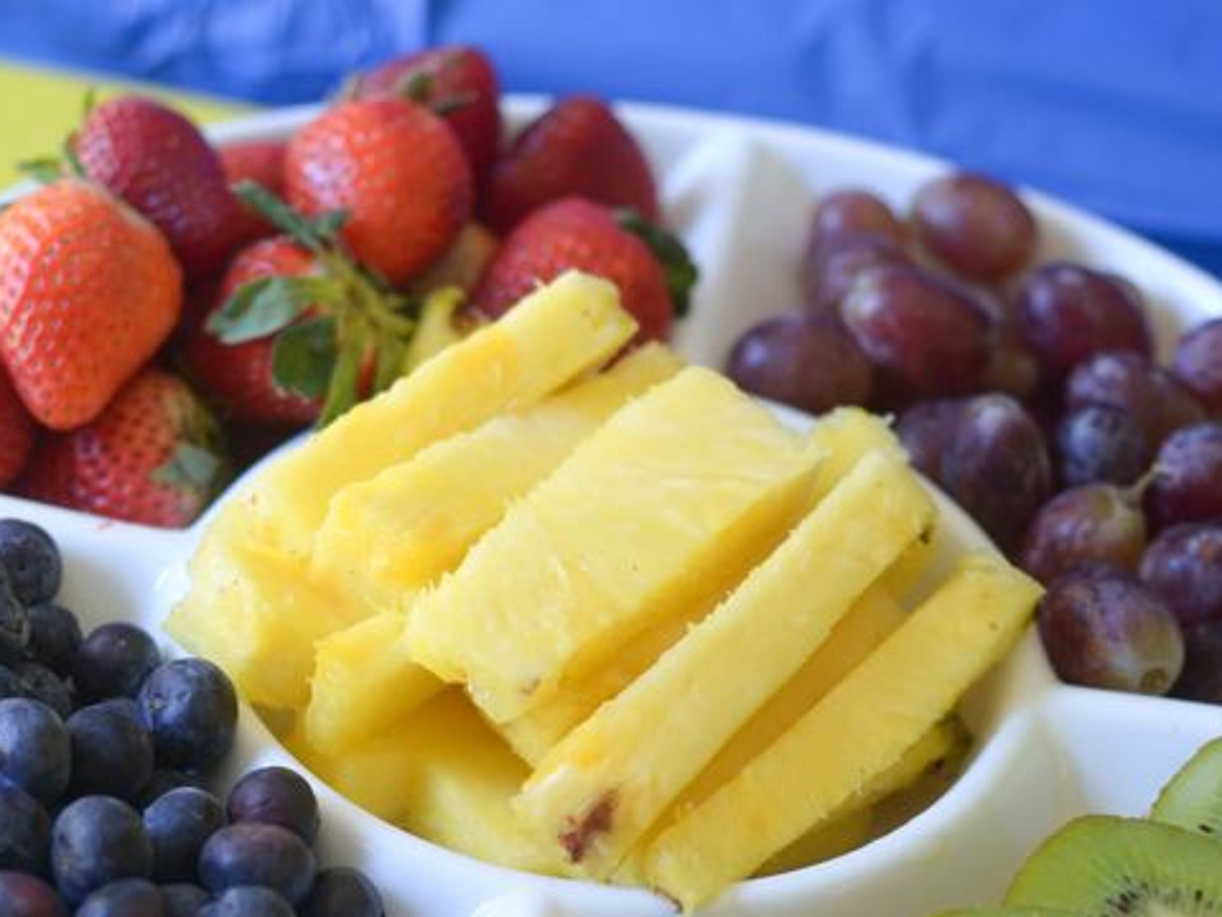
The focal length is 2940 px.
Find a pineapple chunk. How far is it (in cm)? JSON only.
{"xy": [721, 668], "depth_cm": 43.1}
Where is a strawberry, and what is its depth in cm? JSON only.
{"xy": [77, 296], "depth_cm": 48.9}
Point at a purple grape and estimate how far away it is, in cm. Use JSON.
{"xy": [920, 329], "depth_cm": 53.7}
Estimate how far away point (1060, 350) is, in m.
0.549
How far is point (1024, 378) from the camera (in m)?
0.555
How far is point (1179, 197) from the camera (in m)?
0.673
